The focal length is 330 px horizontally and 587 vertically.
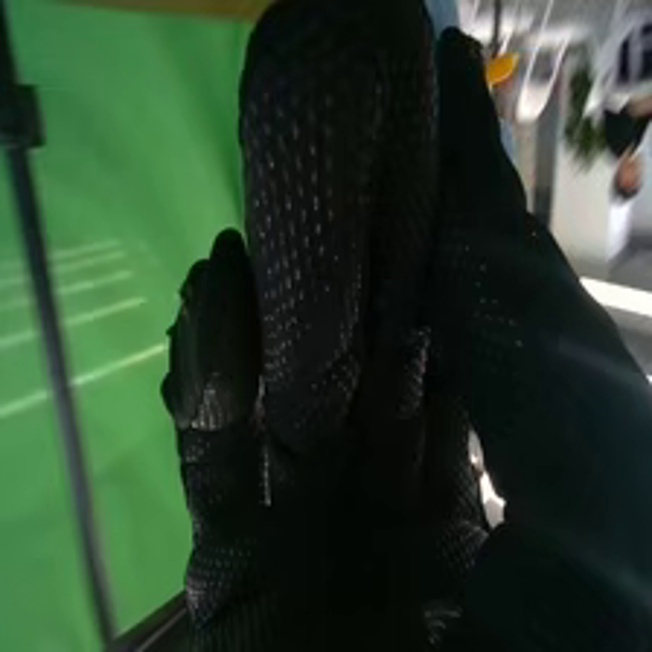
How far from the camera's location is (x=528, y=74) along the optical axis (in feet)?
8.629

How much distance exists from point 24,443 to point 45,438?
0.046 metres

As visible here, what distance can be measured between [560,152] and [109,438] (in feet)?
14.920

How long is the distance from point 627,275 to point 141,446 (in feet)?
15.096

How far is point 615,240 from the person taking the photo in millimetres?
3561

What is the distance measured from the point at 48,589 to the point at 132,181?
0.795 metres

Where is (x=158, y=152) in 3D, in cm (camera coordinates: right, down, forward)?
(-54.8, -30.9, 105.1)

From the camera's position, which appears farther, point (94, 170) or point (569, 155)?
point (569, 155)

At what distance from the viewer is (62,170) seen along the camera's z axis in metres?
0.952

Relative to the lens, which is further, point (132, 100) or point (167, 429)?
point (167, 429)

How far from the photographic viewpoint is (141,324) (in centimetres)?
110.6

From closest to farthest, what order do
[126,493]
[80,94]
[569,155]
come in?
1. [80,94]
2. [126,493]
3. [569,155]

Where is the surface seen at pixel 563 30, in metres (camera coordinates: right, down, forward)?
(1.834, -1.294, 2.554)

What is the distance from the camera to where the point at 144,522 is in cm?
121.5

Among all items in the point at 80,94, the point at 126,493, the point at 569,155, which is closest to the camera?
the point at 80,94

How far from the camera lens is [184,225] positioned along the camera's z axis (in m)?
1.113

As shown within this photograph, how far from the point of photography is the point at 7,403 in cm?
95.3

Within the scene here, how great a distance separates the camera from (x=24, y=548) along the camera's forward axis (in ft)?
3.341

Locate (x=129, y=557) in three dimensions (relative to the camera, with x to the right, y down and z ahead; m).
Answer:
(-0.733, 0.483, 1.197)

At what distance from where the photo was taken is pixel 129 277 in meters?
1.070

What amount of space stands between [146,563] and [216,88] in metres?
1.014

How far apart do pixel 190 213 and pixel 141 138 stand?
190 millimetres

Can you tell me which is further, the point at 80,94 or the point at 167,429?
the point at 167,429
